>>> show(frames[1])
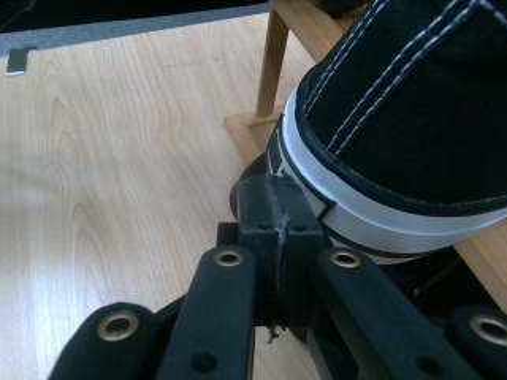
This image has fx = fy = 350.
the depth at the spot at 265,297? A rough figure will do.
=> 8 cm
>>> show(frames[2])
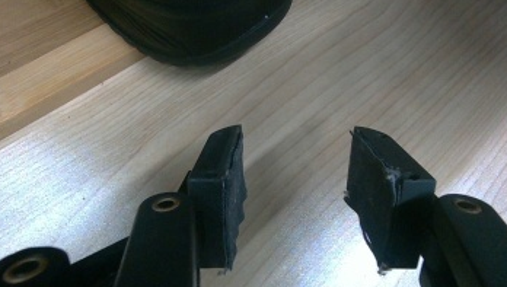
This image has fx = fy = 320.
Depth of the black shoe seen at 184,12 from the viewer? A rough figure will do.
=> 12 cm
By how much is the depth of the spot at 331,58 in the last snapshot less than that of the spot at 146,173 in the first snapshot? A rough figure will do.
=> 18 cm
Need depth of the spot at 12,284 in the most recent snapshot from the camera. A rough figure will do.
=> 6 cm
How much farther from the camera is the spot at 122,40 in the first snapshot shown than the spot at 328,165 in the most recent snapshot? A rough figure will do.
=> 31 cm
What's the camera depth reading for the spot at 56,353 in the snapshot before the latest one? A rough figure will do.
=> 26 cm
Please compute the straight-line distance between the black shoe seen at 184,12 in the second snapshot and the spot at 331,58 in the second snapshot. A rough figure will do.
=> 9 cm
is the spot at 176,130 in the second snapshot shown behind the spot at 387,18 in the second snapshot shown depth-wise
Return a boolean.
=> False
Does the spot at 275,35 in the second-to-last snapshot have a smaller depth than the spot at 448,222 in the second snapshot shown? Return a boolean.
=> False
